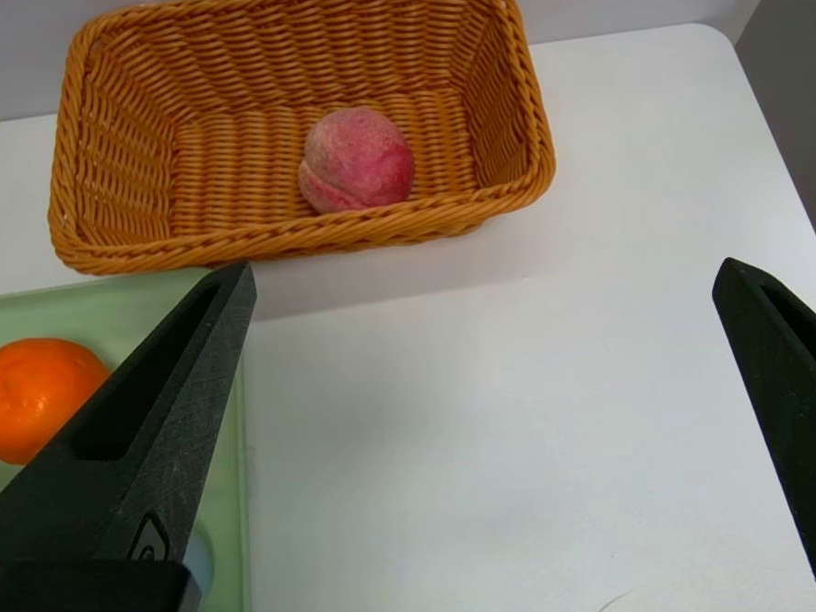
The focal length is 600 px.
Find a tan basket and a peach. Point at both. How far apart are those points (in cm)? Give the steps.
Tan basket: at (206, 76), depth ≈ 43.7 cm
Peach: at (358, 156), depth ≈ 35.8 cm
Gap across the image ≈ 14.4 cm
Depth gap = 43.7 − 35.8 = 7.9 cm
Straight-line distance = √(gap across the image² + depth gap²) = √(14.4² + 7.9²) = 16.4 cm
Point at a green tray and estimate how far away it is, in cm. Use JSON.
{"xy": [104, 312], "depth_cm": 41.3}
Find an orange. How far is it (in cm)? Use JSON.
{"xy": [39, 377], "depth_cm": 32.2}
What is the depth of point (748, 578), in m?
0.338
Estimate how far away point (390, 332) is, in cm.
40.4
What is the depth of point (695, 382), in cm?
38.3
